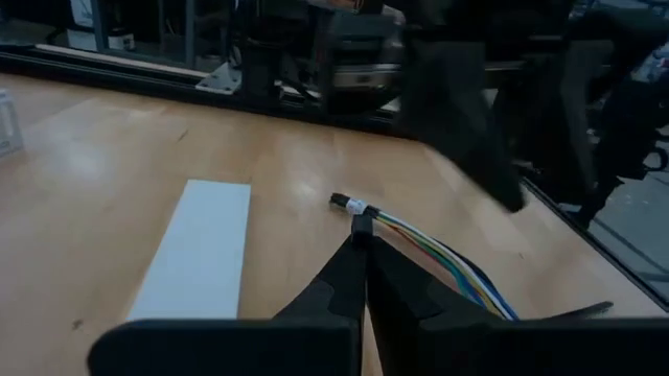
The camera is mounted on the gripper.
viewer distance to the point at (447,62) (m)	0.163
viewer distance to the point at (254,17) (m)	0.407
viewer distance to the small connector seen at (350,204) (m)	0.294
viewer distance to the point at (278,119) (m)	0.462
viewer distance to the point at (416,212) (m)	0.322
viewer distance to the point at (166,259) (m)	0.204
